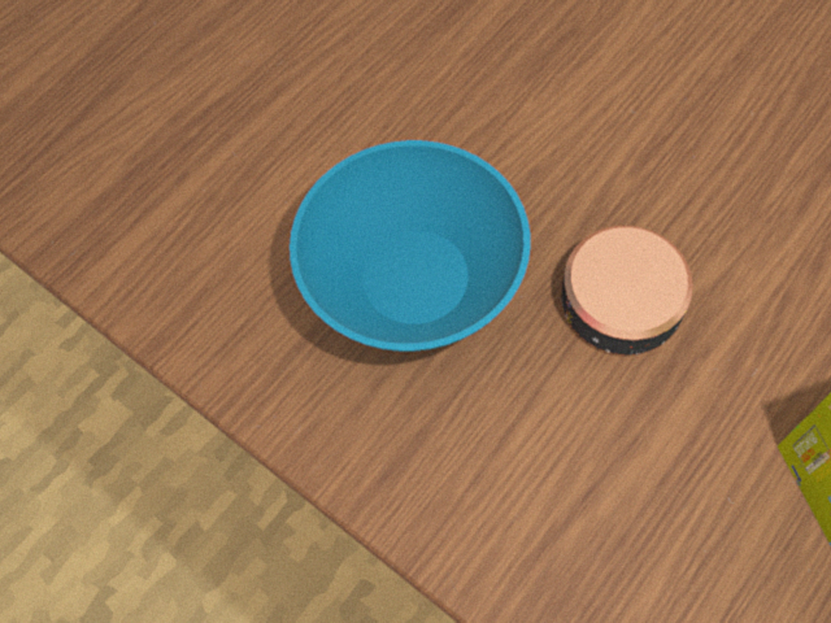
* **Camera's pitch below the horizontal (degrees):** 65
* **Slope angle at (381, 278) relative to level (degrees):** 0
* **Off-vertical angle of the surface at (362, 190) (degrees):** 34
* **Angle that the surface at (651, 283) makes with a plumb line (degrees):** 90
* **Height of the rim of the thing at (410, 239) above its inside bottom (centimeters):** 5.2
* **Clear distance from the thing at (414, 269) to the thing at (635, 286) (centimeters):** 3.3
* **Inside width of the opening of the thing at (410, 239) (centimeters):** 14.6
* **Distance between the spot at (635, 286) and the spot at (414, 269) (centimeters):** 15.3
